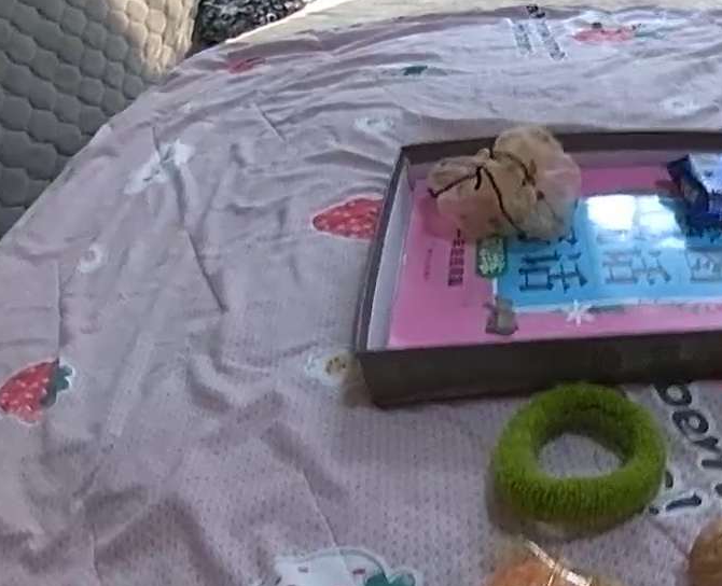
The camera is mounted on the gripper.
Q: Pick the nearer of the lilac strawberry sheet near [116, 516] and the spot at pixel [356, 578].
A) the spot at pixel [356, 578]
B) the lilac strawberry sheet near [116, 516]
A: A
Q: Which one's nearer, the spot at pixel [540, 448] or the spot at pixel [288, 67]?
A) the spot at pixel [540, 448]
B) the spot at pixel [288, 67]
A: A
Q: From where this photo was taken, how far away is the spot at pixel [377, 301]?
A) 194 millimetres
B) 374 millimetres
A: B
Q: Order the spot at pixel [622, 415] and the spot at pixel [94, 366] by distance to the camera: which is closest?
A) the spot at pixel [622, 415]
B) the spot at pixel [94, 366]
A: A
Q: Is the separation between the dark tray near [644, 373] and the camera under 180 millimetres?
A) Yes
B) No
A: B
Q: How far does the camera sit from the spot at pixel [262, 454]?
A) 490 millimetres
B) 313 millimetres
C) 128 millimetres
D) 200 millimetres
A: B
